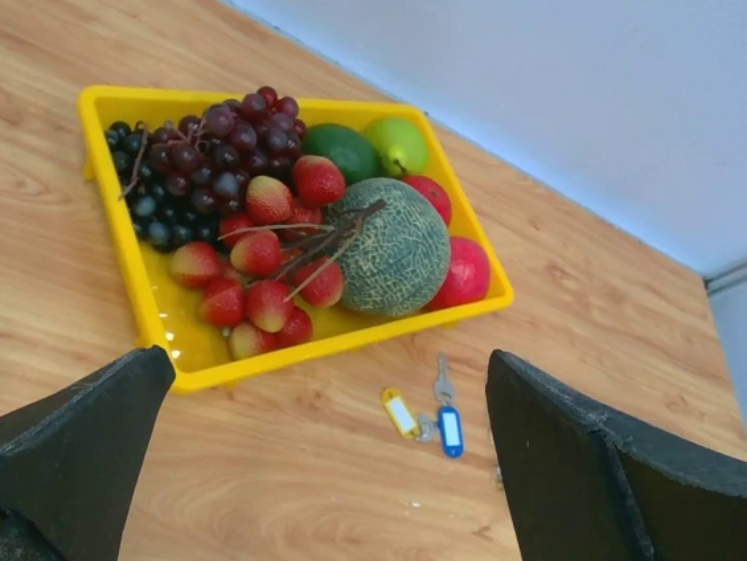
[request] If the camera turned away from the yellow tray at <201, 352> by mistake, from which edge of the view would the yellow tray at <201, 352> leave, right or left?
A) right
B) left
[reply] B
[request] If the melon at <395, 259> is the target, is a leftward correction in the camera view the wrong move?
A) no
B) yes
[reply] B
